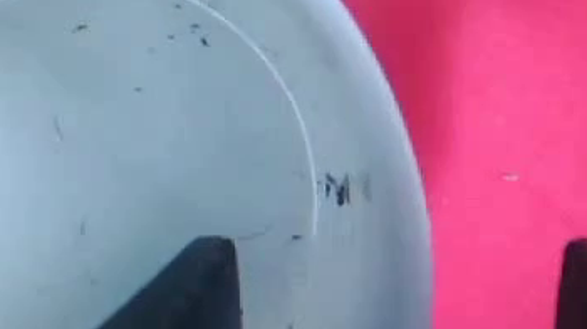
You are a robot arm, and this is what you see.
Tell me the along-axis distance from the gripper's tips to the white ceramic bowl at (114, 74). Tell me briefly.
2 in forward.

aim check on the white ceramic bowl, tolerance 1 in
nope

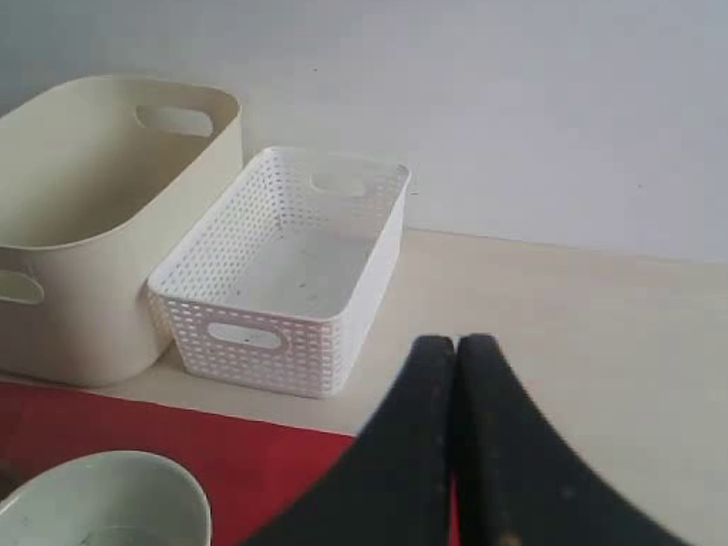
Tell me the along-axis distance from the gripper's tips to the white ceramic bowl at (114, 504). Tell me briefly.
9 in forward.

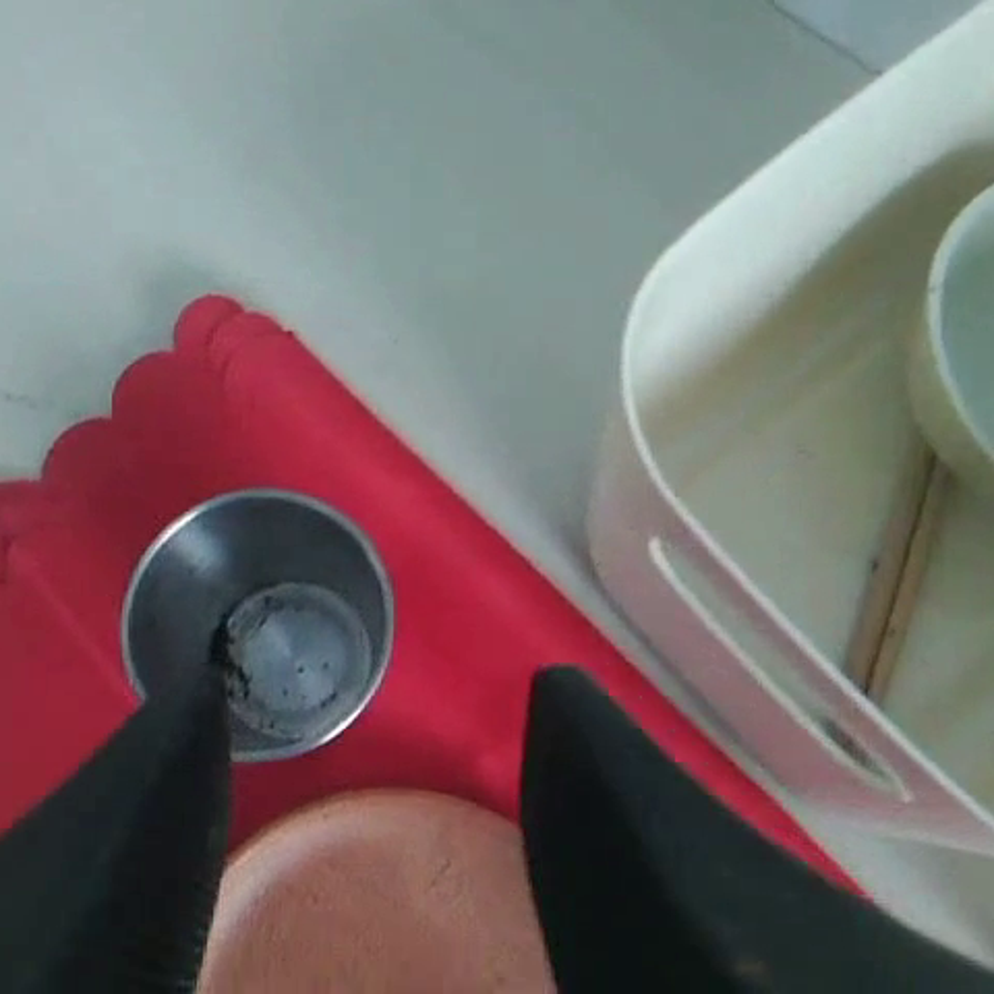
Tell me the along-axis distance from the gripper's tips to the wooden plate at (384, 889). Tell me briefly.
6 in forward.

